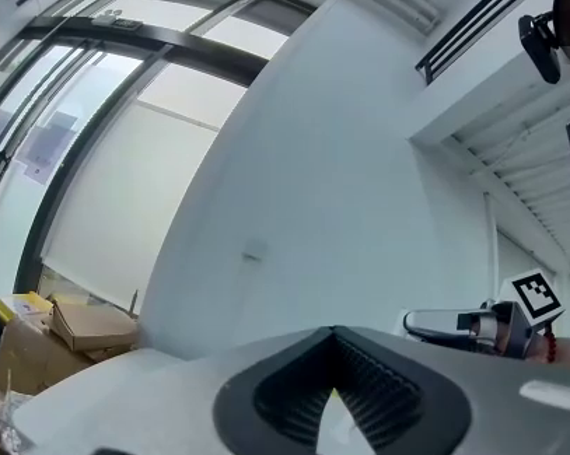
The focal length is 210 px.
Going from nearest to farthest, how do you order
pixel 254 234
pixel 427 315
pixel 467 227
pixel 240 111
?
pixel 427 315 → pixel 254 234 → pixel 240 111 → pixel 467 227

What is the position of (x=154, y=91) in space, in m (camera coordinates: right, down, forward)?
(-1.043, -1.030, 1.393)

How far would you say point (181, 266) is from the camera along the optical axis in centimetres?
87.3

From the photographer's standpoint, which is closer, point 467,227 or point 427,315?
point 427,315

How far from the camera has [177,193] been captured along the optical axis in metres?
1.259

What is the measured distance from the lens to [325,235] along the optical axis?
41.57 inches

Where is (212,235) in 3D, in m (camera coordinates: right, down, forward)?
(-0.323, 0.037, 0.933)

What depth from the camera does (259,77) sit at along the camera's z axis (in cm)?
117.5

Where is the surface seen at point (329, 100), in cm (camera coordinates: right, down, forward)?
(27.7, -86.4, 127.5)

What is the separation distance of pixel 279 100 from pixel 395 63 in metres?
1.527

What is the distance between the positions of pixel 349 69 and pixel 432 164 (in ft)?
3.403

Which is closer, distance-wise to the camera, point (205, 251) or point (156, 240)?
point (205, 251)

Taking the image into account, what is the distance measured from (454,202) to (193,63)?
8.120ft

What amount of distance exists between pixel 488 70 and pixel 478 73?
0.085 m

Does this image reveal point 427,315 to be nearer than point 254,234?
Yes

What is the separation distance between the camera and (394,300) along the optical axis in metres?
1.064

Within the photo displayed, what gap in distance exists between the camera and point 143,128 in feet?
4.289

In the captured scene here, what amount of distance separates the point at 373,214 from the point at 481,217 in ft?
4.486

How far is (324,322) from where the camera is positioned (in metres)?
0.952

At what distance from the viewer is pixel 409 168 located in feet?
4.333

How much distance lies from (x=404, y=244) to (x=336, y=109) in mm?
986

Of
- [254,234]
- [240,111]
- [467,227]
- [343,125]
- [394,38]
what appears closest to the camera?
[254,234]

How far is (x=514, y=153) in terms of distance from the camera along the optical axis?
1213mm
